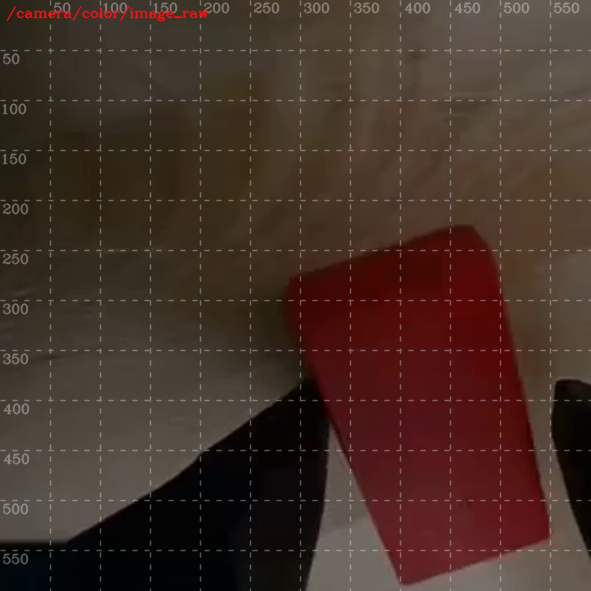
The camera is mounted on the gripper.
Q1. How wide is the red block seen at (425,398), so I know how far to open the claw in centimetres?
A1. 2.8

